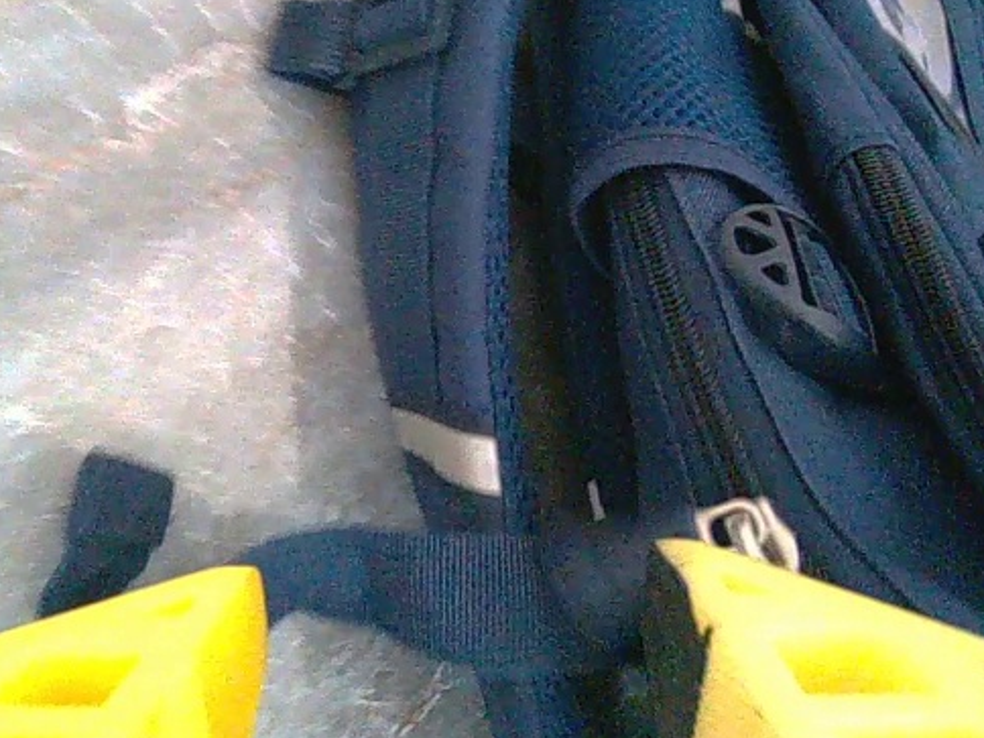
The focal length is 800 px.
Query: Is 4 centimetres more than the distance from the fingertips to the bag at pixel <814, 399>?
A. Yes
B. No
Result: B
